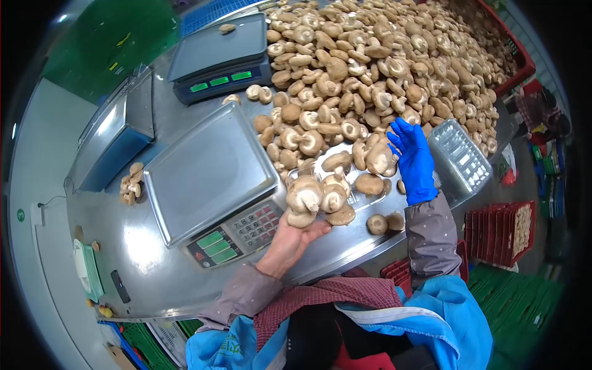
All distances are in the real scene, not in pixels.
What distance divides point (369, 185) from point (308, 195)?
12.1 cm

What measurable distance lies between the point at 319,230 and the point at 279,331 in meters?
0.19

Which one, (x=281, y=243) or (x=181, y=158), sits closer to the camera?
(x=281, y=243)

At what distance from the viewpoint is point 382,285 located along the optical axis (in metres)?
0.27

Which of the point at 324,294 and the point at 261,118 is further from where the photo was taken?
the point at 261,118

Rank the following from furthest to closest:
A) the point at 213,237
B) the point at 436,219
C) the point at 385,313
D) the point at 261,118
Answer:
the point at 261,118 > the point at 213,237 > the point at 436,219 > the point at 385,313

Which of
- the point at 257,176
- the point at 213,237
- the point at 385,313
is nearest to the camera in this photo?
the point at 385,313

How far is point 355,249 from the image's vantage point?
460 mm

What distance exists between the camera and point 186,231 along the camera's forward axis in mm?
403

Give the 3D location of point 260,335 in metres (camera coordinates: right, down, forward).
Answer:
(-0.042, 0.210, 0.208)

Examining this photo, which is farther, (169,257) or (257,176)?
(169,257)

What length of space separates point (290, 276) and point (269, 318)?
0.22 metres

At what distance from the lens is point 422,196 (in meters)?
0.26

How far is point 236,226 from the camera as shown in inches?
16.71

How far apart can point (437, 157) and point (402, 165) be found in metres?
0.14

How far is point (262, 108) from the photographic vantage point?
20.95 inches

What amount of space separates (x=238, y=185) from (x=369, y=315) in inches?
13.44

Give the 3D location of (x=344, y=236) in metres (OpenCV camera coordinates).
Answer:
(0.141, 0.121, 0.467)

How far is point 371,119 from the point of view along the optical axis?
0.43 metres

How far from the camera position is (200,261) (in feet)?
1.47

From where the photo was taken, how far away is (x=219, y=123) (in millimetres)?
419

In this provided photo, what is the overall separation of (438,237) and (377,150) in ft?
0.62

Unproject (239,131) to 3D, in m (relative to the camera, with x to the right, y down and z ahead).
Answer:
(-0.115, -0.132, 0.408)
